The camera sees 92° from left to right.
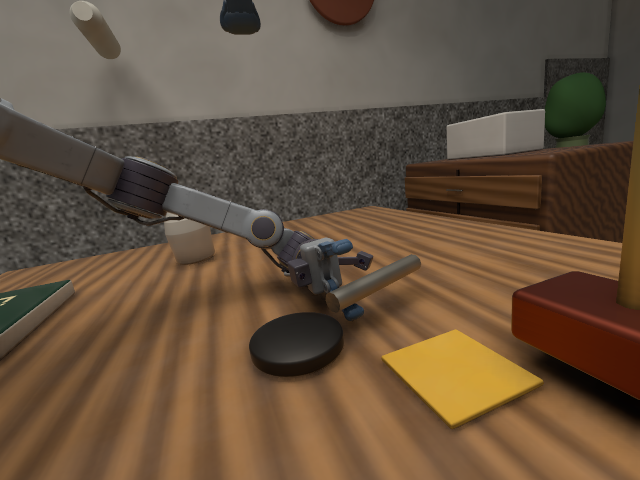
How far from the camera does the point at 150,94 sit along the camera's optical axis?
1528 mm

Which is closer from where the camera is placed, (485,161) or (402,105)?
(485,161)

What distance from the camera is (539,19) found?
7.520 feet

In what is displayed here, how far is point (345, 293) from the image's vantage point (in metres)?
0.373

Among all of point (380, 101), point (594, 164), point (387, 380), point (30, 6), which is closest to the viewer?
point (387, 380)

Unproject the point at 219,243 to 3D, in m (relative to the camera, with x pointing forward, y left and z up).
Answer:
(1.014, 0.328, -0.011)

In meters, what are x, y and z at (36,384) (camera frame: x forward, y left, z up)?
(0.361, 0.330, -0.168)

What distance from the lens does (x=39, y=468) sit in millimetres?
247

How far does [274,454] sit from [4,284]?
1.014m

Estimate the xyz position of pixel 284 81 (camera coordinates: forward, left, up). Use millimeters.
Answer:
(1738, 199, 888)

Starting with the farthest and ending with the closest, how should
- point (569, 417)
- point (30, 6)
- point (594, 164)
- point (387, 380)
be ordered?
1. point (30, 6)
2. point (594, 164)
3. point (387, 380)
4. point (569, 417)

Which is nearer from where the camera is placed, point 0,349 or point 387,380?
point 387,380

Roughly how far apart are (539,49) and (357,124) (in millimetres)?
1656

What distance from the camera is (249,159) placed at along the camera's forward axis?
1727mm

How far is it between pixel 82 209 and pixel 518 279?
178.5 centimetres

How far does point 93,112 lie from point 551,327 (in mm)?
1867

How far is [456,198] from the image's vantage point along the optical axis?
57.22 inches

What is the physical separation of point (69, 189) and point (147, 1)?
958 mm

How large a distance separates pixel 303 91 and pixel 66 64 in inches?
43.99

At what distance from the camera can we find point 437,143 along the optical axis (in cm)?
214.5

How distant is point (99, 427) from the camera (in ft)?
0.928

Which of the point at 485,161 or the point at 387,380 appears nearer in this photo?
the point at 387,380

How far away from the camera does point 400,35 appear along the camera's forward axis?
1932 mm
